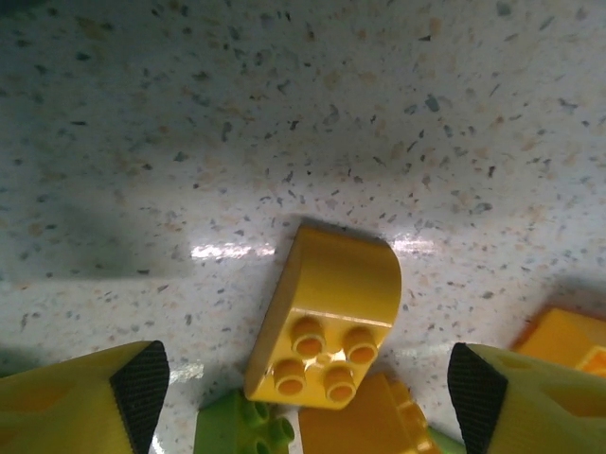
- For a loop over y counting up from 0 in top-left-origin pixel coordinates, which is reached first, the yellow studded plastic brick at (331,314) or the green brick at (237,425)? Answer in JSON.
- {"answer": "the yellow studded plastic brick"}
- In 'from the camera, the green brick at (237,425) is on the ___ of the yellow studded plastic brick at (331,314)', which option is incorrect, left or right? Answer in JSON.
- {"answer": "right"}
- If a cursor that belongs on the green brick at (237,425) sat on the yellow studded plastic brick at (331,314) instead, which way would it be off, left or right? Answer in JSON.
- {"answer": "right"}
